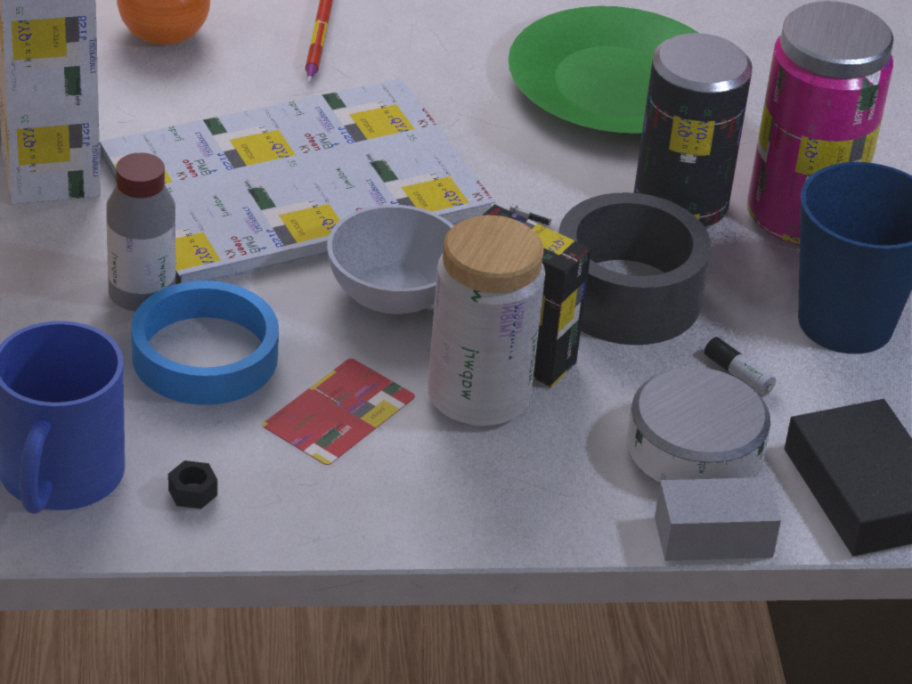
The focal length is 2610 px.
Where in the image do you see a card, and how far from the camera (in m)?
[338,411], 1.609 m

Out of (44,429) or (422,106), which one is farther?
(422,106)

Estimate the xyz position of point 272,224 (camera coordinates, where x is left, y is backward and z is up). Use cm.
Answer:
(12.1, -172.8, 7.8)

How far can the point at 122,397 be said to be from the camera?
1516 millimetres

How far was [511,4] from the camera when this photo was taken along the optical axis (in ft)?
6.471

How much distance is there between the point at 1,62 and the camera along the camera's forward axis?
1701 mm

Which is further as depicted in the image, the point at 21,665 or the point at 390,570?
the point at 21,665

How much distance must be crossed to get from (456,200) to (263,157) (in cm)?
13.8

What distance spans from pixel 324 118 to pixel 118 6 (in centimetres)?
18.4

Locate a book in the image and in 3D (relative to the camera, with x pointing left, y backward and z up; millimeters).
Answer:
[299,175], at (106, -1771, 113)

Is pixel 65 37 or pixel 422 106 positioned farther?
pixel 422 106

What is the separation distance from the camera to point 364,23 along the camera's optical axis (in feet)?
6.360

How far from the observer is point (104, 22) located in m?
1.916

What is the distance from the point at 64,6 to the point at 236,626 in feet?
3.848

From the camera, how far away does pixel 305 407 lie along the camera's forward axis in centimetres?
161.0

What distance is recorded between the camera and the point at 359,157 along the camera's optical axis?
179.2 cm

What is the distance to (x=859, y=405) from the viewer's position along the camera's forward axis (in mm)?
1604

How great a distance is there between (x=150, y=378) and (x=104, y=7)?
1.401ft

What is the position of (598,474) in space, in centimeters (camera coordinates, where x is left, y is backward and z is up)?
(-8.6, -158.3, -8.0)
